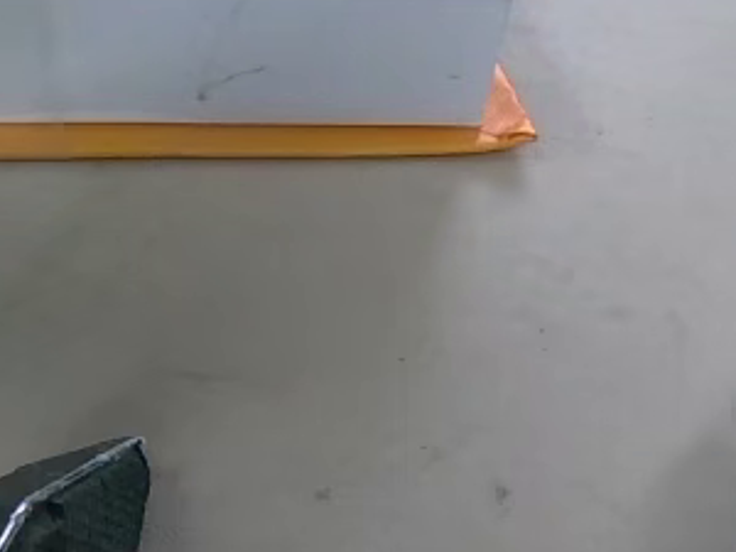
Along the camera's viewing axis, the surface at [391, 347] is 12.3 centimetres out.
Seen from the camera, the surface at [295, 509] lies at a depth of 10.5 centimetres.
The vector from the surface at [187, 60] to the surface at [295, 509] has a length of 6.3 centimetres.
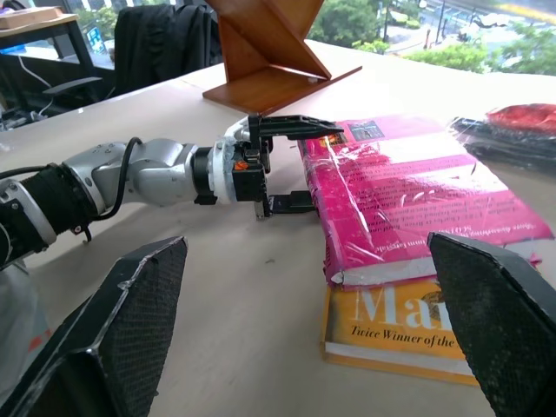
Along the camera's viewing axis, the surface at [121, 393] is 6.2 centimetres out.
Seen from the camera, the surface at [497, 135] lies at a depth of 38.9 centimetres.
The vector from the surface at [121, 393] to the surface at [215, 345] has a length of 19.8 centimetres.
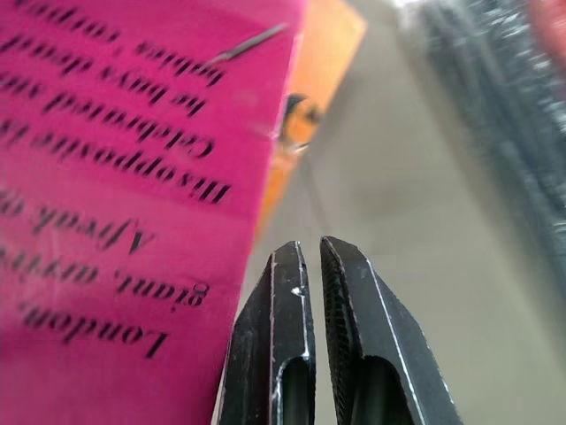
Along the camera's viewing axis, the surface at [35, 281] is 7.5 centimetres out.
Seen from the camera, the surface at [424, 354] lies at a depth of 6.2 centimetres.
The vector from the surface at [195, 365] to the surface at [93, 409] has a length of 2.6 centimetres.
